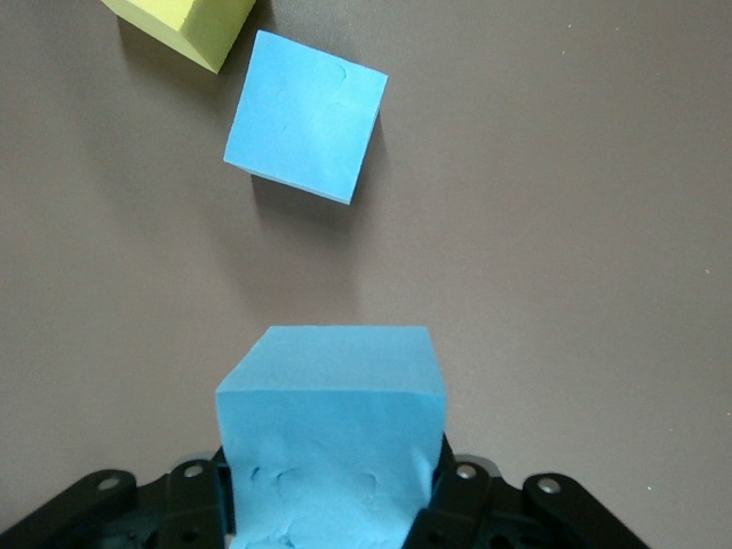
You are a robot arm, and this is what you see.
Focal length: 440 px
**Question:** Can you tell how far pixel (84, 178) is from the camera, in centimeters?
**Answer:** approx. 25.3 cm

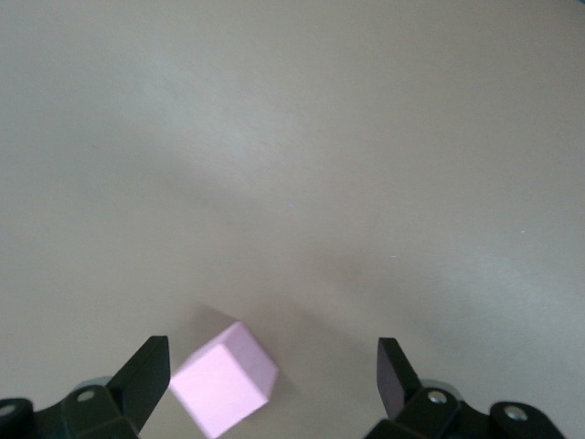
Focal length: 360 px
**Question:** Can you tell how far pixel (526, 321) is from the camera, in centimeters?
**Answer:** approx. 32.8 cm

